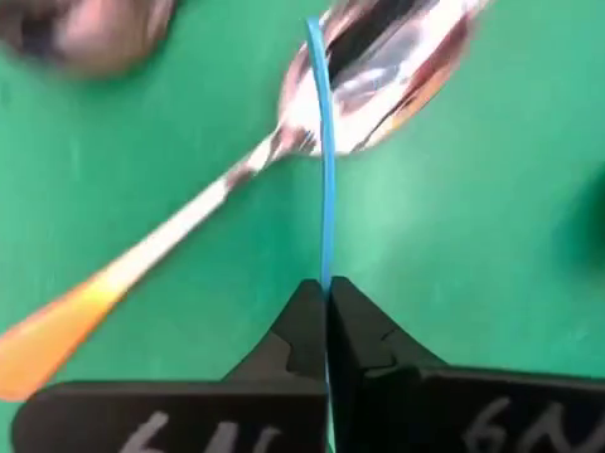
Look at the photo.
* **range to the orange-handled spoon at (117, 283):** 0.14 m.
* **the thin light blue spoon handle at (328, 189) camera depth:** 0.14 m.
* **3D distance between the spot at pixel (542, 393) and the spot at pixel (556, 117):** 0.14 m.
